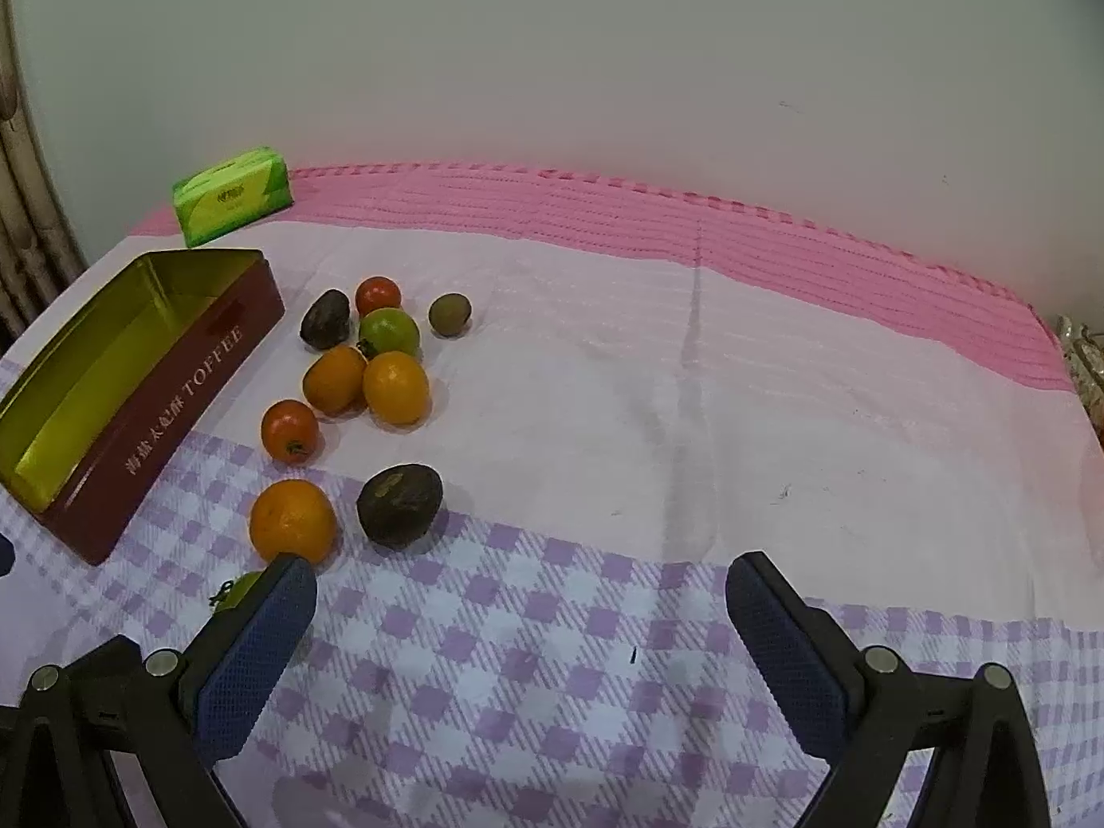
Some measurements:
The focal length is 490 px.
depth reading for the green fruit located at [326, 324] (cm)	27.9
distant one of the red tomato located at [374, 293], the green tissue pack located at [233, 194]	green tissue pack
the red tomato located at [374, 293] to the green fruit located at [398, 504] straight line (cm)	15.9
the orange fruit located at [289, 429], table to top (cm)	2.5
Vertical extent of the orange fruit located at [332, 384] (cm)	2.9
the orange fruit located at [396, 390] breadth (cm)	3.4
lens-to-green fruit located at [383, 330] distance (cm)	25.9
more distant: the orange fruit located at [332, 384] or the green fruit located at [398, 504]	orange fruit
